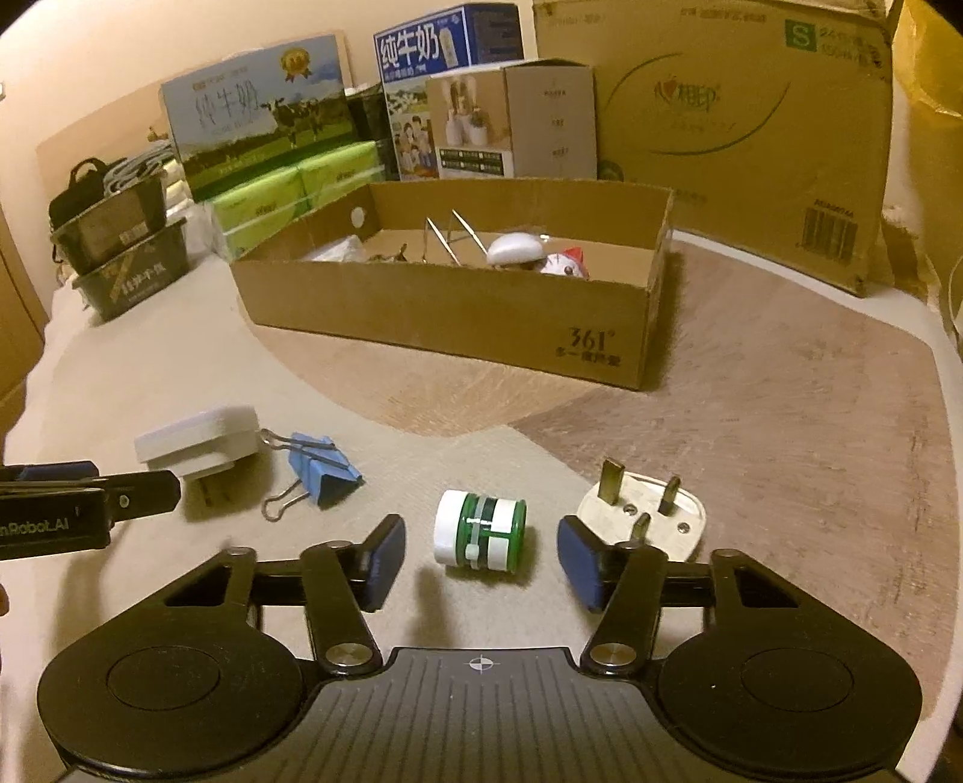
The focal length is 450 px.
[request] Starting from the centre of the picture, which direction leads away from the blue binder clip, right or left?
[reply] right
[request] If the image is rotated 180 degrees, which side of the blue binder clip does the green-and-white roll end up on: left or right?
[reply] left
